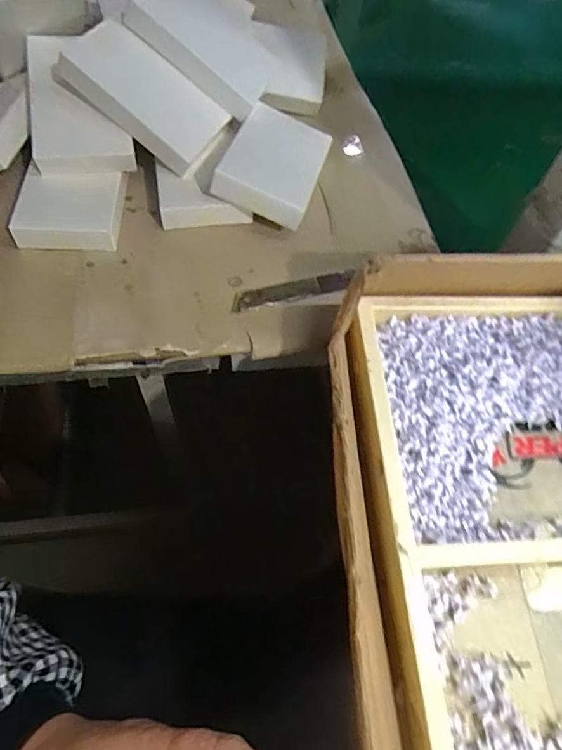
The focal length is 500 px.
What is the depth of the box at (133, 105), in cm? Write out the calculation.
Endpoints: (65, 42), (205, 153)
True size ≈ 13.6 cm
Size in the image = √((205 − 65)² + (153 − 42)²) = 179 px
Distance from the camera = focal length × true size / size in the image = 500 × 13.6 / 179 = 38.0 cm
